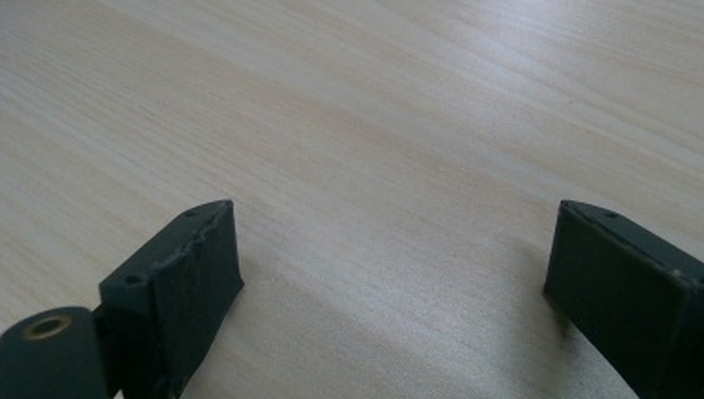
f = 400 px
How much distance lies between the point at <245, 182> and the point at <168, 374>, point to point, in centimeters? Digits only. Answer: 6.5
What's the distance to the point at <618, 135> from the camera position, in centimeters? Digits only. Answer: 12.7
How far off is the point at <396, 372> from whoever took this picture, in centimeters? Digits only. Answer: 9.6
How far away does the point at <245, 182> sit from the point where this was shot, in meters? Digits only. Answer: 0.120
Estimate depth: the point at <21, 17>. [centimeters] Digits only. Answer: 15.4
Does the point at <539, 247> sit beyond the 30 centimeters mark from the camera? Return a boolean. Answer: false
